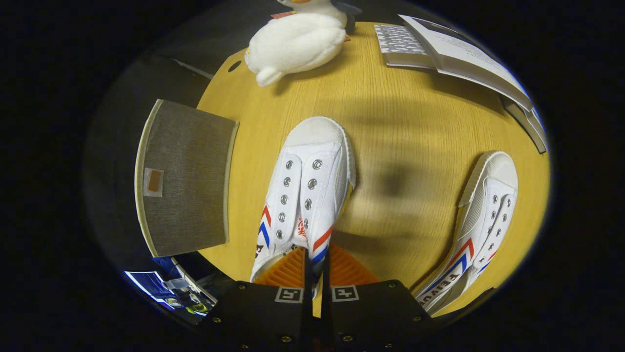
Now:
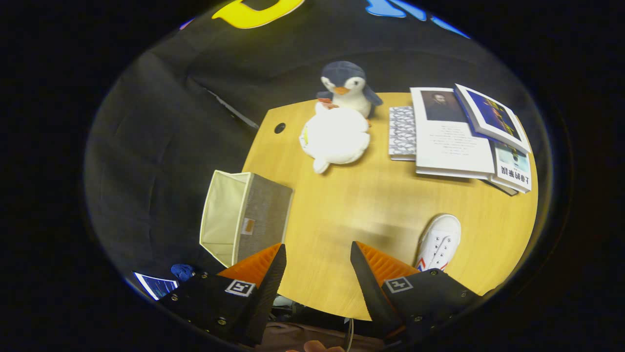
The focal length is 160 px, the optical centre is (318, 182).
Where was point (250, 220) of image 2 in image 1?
[155, 171]
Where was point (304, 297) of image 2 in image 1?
hidden
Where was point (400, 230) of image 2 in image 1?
[422, 172]
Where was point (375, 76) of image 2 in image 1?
out of view
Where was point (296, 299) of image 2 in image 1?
hidden
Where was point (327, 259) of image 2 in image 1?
hidden
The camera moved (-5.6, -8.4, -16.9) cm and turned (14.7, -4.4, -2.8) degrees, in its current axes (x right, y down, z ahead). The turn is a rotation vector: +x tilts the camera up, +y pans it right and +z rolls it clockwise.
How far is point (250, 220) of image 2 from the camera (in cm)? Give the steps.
Same point in image 1: (155, 171)
Lens distortion: too large to triangulate
Estimated depth ≈ 30.9 cm
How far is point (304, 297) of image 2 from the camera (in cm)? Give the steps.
Same point in image 1: hidden, so can't triangulate
Estimated depth ≈ 33.6 cm
